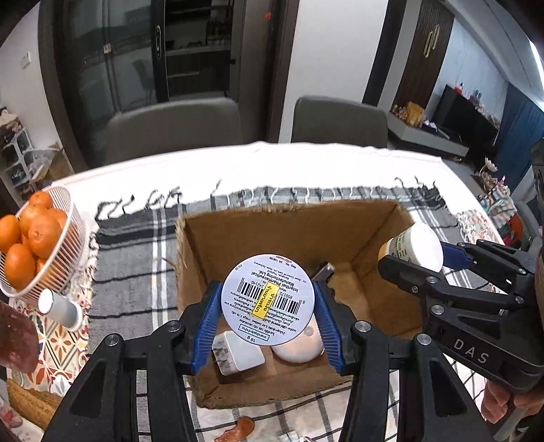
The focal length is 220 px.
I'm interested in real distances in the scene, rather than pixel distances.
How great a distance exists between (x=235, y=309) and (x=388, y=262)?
0.340ft

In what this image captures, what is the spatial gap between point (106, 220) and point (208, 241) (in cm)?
29.2

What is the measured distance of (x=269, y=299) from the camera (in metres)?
0.103

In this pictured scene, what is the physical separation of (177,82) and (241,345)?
10.716ft

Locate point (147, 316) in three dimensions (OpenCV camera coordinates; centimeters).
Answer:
(-17.0, 12.9, 24.1)

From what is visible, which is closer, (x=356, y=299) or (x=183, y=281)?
(x=183, y=281)

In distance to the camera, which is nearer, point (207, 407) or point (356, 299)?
point (207, 407)

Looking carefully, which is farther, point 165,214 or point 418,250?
point 165,214

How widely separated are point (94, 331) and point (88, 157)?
1.640m

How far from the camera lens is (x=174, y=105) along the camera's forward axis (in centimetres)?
44.2

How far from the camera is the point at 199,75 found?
238.1 cm

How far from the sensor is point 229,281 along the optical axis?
0.107 m

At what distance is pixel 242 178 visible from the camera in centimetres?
43.8

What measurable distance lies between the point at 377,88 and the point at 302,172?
114.24 inches

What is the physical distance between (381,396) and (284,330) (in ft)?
0.208

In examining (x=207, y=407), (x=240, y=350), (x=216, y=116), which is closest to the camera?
(x=207, y=407)

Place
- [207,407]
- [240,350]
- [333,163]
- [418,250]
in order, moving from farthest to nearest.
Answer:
[333,163] > [240,350] > [418,250] > [207,407]

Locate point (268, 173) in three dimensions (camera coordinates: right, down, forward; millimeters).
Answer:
(-7, -101, 456)

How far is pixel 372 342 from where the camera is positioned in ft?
0.208

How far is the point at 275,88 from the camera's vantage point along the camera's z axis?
1.145m

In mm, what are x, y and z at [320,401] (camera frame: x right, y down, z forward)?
(64, 226, 196)

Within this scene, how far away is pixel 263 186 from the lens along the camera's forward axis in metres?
0.422

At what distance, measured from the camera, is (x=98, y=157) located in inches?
47.63
